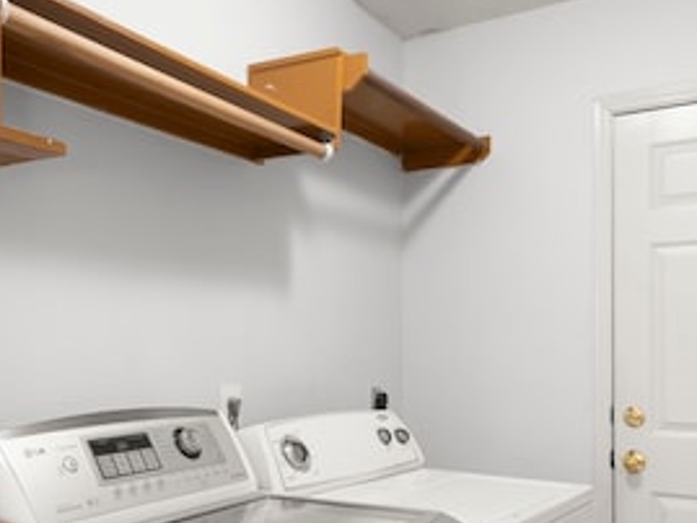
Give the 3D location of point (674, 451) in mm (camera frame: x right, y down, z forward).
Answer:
(1056, 625, 2671)

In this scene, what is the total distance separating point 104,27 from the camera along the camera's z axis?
1466 mm

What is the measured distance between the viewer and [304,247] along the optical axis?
8.40 ft

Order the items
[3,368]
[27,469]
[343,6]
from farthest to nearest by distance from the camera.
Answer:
[343,6], [3,368], [27,469]

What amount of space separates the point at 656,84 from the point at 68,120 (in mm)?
1923

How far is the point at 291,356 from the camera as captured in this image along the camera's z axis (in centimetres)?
244

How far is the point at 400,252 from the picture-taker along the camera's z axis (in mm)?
3163

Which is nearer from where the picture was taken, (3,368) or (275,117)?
(3,368)

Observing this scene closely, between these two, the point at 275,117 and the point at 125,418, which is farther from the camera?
the point at 275,117

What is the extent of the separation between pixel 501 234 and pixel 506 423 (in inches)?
26.7

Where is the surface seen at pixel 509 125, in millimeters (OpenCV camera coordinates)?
(569, -479, 3015)

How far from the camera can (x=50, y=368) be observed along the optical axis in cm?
167

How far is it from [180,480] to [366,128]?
4.97 feet

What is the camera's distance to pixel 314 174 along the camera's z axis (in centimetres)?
262

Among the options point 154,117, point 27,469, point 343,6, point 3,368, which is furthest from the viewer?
point 343,6

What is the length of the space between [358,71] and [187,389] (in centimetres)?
92

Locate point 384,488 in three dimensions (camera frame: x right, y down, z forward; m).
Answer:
(0.09, 0.59, 2.07)

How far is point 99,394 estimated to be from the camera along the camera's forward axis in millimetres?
1781

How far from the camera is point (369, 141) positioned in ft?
9.51

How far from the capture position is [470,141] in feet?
9.57

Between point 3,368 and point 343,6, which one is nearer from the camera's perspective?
point 3,368

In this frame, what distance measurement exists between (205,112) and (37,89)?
343mm

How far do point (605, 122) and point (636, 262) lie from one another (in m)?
0.48
